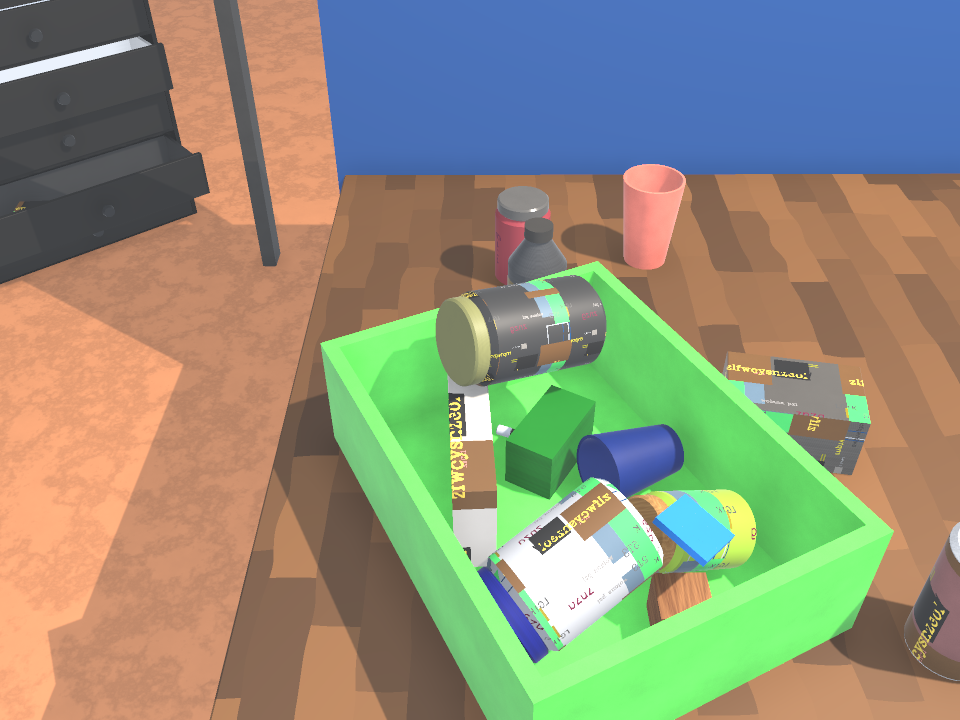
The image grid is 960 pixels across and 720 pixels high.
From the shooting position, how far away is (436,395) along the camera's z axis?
0.922m

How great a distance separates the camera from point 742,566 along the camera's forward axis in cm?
78.0

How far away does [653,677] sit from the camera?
0.614m

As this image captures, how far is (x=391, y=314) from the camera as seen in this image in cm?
106.7

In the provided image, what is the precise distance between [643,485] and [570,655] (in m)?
0.172

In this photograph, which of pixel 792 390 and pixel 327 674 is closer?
pixel 327 674

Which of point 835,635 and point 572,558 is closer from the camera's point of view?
point 572,558

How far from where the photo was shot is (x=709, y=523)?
699 mm

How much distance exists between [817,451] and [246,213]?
74.66 inches

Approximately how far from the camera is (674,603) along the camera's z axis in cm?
70.0

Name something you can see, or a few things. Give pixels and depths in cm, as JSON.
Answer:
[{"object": "jar", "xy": [520, 330], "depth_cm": 77.4}, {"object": "tile", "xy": [693, 529], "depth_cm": 68.7}]

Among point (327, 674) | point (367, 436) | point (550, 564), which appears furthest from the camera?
point (367, 436)

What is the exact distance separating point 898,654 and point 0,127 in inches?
77.22

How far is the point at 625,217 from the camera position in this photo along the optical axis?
1.110m

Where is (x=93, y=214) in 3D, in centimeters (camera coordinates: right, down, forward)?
(-88.5, -33.3, 207.7)

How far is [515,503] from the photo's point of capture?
83.6 cm

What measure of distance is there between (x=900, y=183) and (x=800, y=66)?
23.7cm

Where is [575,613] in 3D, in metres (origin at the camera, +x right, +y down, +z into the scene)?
(0.068, 0.179, 0.641)
